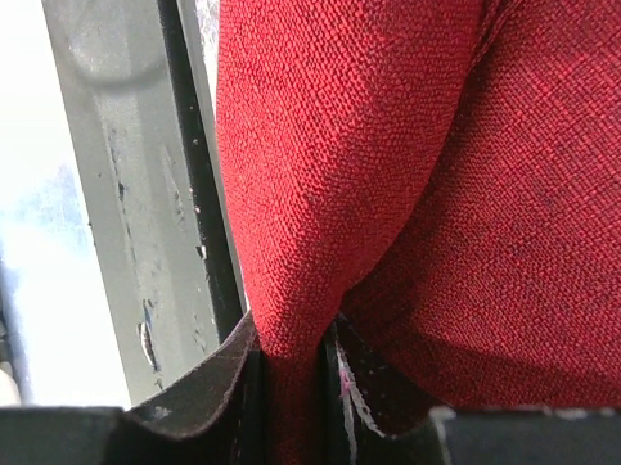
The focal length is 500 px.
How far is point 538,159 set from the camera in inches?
3.83

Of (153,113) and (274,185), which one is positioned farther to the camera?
(153,113)

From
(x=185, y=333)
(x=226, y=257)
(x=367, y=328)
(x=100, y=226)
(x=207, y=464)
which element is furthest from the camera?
(x=100, y=226)

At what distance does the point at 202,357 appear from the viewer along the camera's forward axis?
0.732 ft

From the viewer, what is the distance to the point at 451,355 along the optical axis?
0.385 ft

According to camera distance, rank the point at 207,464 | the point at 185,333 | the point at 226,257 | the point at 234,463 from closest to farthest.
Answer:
the point at 207,464, the point at 234,463, the point at 226,257, the point at 185,333

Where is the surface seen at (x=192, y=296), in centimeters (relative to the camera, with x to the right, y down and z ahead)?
(-5.2, 2.8, 21.8)

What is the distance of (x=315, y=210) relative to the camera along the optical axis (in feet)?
0.33

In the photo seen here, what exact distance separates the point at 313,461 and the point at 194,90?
138 mm

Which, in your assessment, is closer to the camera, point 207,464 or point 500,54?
point 207,464

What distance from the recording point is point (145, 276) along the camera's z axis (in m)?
0.24

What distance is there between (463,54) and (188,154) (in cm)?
12.9

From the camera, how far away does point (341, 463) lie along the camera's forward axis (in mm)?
104

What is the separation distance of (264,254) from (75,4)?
7.87 inches

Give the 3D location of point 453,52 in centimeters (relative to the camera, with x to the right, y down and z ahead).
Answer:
(2.6, -3.3, 9.3)

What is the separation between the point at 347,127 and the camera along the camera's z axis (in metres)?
0.09

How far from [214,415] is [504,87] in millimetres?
79

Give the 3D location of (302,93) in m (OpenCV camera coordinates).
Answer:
(-0.001, -0.026, 0.095)

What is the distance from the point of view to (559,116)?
3.68 inches

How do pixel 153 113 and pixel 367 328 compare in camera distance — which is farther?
pixel 153 113

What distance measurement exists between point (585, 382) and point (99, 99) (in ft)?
0.76

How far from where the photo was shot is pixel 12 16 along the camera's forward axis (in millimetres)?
314

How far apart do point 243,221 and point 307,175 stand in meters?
0.02
